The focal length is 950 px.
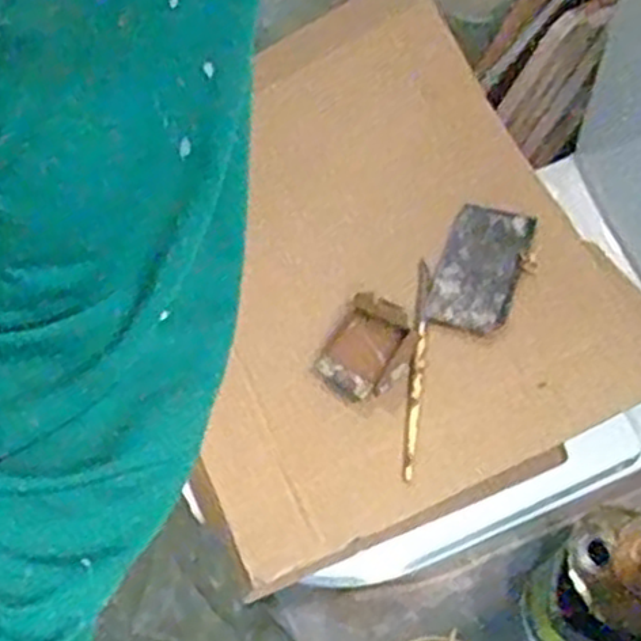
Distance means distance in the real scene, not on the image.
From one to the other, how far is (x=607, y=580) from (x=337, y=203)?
0.507m

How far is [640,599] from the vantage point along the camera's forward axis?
3.335 ft

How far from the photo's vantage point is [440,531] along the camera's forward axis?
2.892 ft

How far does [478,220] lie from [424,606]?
1.847 feet

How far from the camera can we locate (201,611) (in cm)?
67.5

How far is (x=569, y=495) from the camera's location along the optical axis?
0.964m

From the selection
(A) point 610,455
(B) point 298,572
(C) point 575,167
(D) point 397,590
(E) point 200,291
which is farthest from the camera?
(D) point 397,590

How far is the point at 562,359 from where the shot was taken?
2.707 feet

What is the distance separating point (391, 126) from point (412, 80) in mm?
47

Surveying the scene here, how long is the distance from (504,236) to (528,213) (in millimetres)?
29

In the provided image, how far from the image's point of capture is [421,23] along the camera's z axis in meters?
0.957

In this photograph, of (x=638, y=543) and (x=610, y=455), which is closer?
(x=610, y=455)

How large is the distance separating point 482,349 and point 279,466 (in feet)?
0.685

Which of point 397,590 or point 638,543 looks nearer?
point 638,543

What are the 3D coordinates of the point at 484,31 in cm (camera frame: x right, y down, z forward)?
(19.1, -33.3, 116.3)

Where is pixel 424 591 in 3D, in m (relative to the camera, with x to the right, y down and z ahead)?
(0.134, 0.349, 1.197)

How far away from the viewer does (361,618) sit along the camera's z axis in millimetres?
1194

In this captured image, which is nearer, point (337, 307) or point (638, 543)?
point (337, 307)

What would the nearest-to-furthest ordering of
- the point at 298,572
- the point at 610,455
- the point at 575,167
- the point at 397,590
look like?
the point at 298,572 < the point at 610,455 < the point at 575,167 < the point at 397,590

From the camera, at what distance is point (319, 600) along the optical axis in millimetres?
1211

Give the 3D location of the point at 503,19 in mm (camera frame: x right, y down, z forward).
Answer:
(205, -334, 1121)

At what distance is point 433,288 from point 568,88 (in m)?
0.302

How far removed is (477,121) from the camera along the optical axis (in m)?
0.891
